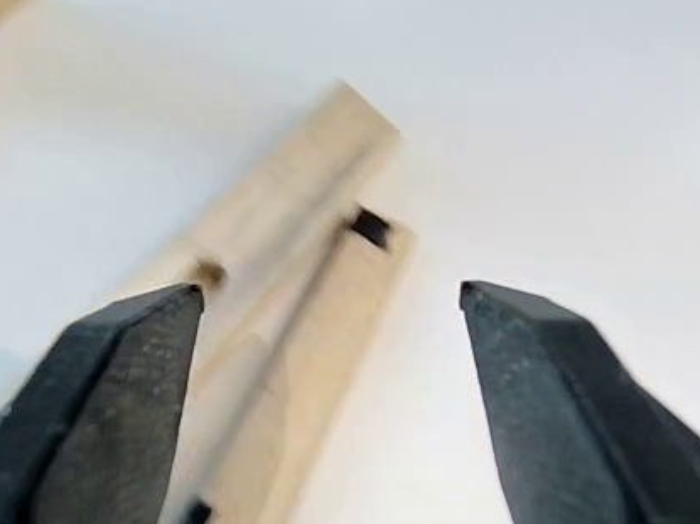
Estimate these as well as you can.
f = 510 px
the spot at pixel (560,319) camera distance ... 2.9 in.
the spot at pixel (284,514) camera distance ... 5.2 in.
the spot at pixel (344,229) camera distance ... 6.9 in.
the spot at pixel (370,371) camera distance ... 6.6 in.
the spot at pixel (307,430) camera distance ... 5.6 in.
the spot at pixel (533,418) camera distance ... 2.8 in.
